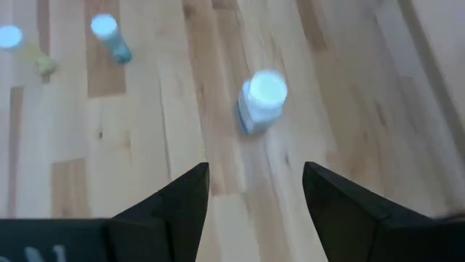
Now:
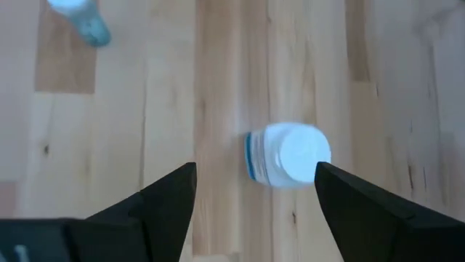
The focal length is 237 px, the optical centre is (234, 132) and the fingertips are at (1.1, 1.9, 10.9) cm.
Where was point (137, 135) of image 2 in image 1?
[159, 116]
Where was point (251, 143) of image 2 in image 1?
[239, 105]
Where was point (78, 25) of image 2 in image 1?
[111, 49]
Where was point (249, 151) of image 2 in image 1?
[239, 111]
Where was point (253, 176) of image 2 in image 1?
[245, 128]
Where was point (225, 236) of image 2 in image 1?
[234, 178]
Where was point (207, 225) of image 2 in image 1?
[219, 173]
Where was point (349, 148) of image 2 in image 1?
[321, 100]
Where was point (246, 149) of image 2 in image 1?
[238, 112]
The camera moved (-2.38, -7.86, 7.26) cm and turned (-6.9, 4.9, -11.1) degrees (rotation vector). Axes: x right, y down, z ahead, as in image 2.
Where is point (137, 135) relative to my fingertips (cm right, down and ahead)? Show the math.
Match in image 1: (159, 116)
Lens distortion: small
With the camera's turn undone = (159, 116) rotated by (6.9, -4.9, 11.1) degrees = (142, 69)
Disparity in y = 69 − 135 = -66 px
Pixels from centre = 69 − 132 = -63 px
Depth = (focal length × move down − pixels from centre × move ahead) ÷ disparity = (237 × (-7.86) − (-63) × 7.26) ÷ (-66) = (-1862.82 − (-457.38)) ÷ (-66) = -1405.44 ÷ (-66) = 21.3 cm
Right of the camera = (x − centre x) × depth ÷ focal length = (137 − 234) × 21.3 ÷ 237 = -8.7 cm
Down from the camera = (y − centre y) × depth ÷ focal length = (135 − 132) × 21.3 ÷ 237 = 0.3 cm
From the fingertips = (right, down, depth) − fingertips = (-8.7, 0.3, 21.3) − (1.1, 1.9, 10.9) = (-9.8, -1.6, 10.4) cm
If I closed now, would that point be between the fingertips? no
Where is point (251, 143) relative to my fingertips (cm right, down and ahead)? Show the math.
Match in image 1: (239, 105)
Lens distortion: small
With the camera's turn undone = (239, 105) rotated by (6.9, -4.9, 11.1) degrees = (227, 75)
Disparity in y = 75 − 143 = -68 px
Pixels from centre = 75 − 132 = -57 px
Depth = (focal length × move down − pixels from centre × move ahead) ÷ disparity = (237 × (-7.86) − (-57) × 7.26) ÷ (-68) = (-1862.82 − (-413.82)) ÷ (-68) = -1449 ÷ (-68) = 21.3 cm
Right of the camera = (x − centre x) × depth ÷ focal length = (251 − 234) × 21.3 ÷ 237 = 1.5 cm
Down from the camera = (y − centre y) × depth ÷ focal length = (143 − 132) × 21.3 ÷ 237 = 1.0 cm
From the fingertips = (right, down, depth) − fingertips = (1.5, 1.0, 21.3) − (1.1, 1.9, 10.9) = (0.4, -0.9, 10.4) cm
If I closed now, would that point be between the fingertips? no
